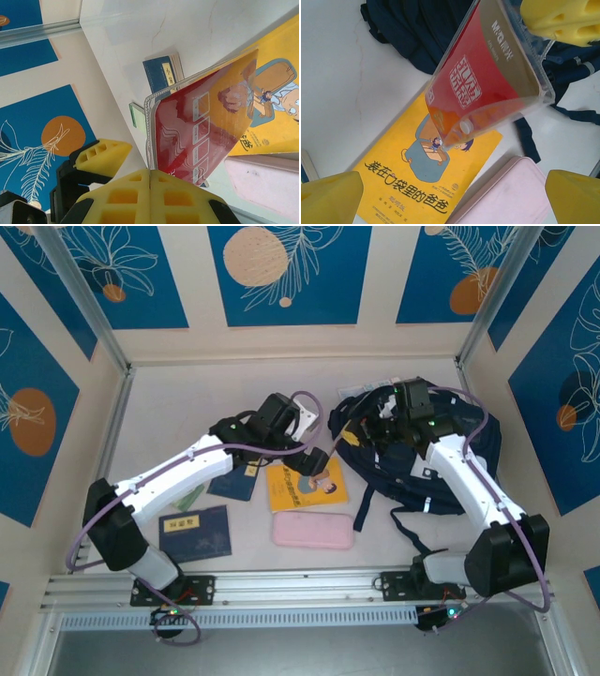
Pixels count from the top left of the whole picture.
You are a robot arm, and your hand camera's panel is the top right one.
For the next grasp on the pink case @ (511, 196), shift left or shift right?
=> right
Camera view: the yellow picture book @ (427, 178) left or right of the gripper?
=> left
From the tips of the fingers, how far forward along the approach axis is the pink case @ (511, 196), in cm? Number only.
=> 11.6
